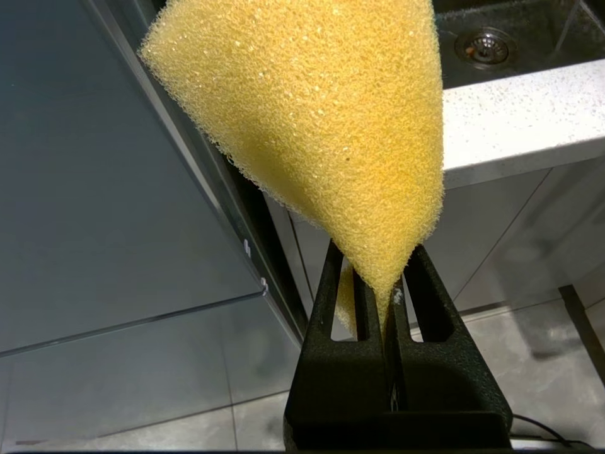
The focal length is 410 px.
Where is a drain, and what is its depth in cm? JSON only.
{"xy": [485, 46], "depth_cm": 79.1}
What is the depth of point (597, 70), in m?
0.45
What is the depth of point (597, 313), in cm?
100.8
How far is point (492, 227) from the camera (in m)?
0.57
